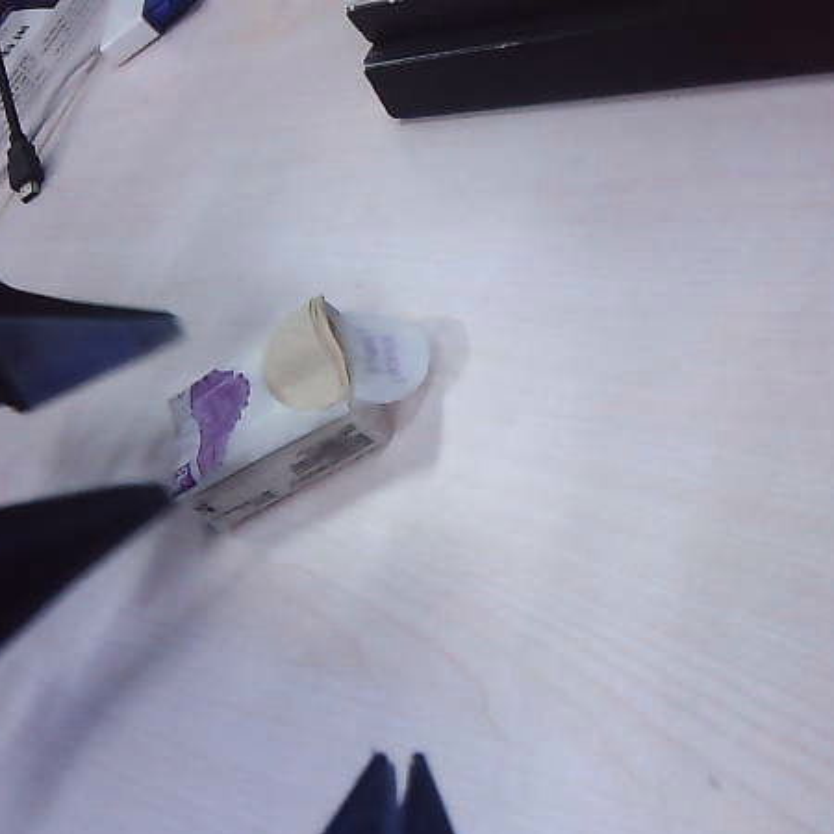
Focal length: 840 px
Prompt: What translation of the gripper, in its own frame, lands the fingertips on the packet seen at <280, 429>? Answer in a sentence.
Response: In the end effector's own frame, reaching the packet seen at <280, 429> takes a move of 0.063 m left, 0.061 m down and 0.178 m forward.

